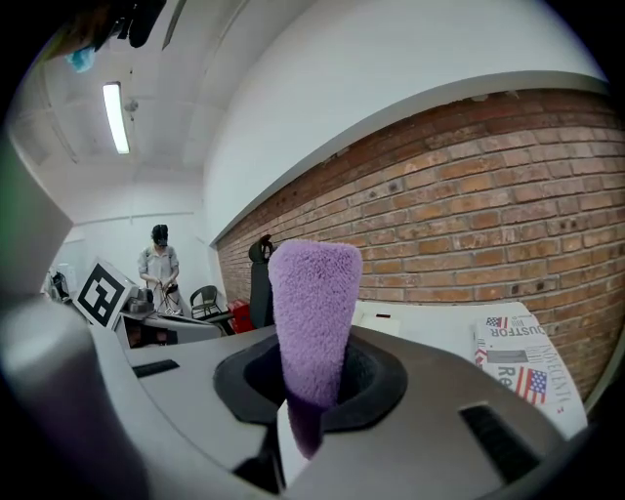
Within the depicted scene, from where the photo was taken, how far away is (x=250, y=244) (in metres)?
1.393

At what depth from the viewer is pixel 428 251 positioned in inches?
17.34

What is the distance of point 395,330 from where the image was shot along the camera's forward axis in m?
0.290

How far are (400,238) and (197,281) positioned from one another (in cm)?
319.7

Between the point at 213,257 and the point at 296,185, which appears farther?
the point at 213,257

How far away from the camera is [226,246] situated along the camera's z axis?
2.058 metres

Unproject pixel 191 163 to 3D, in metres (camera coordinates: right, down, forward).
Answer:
(-2.526, -1.749, 2.278)

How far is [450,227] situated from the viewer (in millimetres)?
382

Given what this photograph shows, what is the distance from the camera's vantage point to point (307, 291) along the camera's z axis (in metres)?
0.062

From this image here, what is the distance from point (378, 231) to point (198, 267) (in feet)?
10.193

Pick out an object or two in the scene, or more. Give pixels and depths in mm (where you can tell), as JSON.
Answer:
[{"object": "phone", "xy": [383, 315], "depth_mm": 349}, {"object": "cloth", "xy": [312, 313], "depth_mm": 60}, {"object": "person", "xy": [158, 265]}]

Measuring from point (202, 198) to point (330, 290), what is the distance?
356.6 centimetres

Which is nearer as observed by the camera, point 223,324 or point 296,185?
point 296,185

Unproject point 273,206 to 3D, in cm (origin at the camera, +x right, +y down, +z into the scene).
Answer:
(-29.4, -30.4, 103.2)

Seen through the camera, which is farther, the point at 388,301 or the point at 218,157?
the point at 218,157

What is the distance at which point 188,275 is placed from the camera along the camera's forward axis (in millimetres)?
2246

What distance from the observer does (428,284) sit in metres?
0.446

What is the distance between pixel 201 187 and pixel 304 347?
3.675 m
